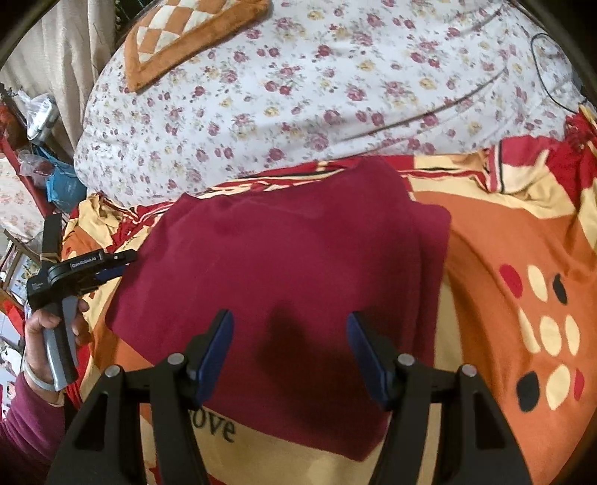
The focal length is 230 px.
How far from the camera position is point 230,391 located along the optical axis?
0.445ft

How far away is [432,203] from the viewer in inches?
8.62

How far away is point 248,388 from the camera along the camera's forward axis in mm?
134

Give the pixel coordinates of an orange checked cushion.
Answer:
(179, 33)

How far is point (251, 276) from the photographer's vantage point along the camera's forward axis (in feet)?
0.611

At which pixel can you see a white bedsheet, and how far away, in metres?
[335, 93], 0.283 metres

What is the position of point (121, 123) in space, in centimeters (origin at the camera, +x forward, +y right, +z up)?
(44.2, -47.9, 37.6)

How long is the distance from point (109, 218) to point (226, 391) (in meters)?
0.643

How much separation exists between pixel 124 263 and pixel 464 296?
39.9 centimetres

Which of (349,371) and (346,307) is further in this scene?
(346,307)

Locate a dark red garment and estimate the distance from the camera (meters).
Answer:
(283, 269), 0.179 meters

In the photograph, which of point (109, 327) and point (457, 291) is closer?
point (457, 291)

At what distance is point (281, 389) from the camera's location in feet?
0.419

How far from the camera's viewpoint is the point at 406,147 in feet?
0.954

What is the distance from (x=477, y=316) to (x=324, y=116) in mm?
316

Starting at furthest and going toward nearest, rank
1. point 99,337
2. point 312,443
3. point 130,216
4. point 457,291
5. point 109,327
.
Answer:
point 130,216
point 99,337
point 109,327
point 457,291
point 312,443

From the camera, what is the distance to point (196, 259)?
22.5cm

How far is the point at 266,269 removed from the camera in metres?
0.185

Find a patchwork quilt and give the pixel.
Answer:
(514, 238)

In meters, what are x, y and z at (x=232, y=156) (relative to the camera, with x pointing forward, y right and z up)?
(0.383, -0.103, 0.181)

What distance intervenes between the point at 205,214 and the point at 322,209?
0.144m
